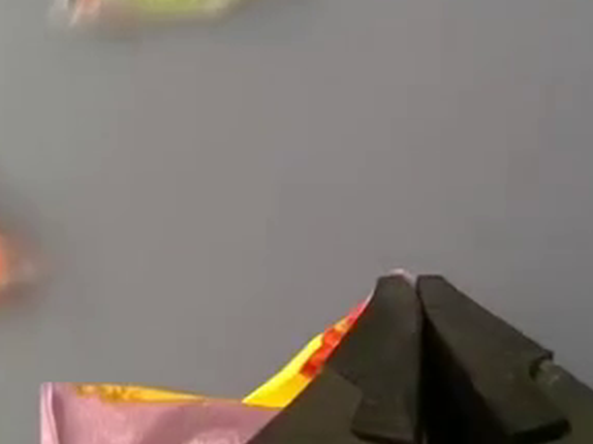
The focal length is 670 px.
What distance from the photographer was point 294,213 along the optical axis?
16.4cm

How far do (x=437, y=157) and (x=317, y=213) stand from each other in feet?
0.103

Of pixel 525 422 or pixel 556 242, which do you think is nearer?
pixel 525 422

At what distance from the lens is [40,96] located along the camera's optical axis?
21.2 centimetres

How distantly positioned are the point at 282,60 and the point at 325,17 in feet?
0.054

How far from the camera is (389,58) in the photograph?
0.544 feet

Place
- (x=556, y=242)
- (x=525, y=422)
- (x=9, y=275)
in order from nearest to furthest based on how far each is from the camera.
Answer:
(x=525, y=422)
(x=556, y=242)
(x=9, y=275)

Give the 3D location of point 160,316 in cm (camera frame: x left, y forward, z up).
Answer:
(3.4, 17.1, -2.4)

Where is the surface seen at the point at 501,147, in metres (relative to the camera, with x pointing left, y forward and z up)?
(-0.046, 0.147, 0.017)

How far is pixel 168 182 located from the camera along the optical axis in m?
0.182

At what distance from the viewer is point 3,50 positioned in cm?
22.5

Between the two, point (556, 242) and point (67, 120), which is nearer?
point (556, 242)

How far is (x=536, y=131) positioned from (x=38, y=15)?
166 millimetres

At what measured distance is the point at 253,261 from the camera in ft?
0.540

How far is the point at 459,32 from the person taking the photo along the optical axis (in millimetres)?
160

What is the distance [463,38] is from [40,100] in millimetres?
131

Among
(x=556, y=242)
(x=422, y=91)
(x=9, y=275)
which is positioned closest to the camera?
(x=556, y=242)

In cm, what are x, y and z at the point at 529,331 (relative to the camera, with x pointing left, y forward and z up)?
(-4.8, 13.4, -2.2)

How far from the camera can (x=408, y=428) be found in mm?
61

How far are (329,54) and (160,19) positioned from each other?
0.057m

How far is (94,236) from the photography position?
0.187 meters

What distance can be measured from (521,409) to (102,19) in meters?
0.184

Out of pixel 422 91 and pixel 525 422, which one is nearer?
pixel 525 422
